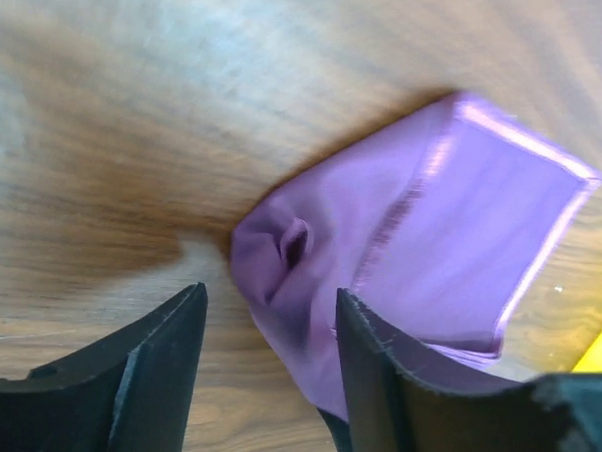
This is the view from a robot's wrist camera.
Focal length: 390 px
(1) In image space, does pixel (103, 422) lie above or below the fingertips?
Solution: Below
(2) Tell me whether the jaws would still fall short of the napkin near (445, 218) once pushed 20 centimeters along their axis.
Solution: No
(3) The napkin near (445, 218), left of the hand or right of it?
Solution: right
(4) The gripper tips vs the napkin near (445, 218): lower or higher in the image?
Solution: Lower
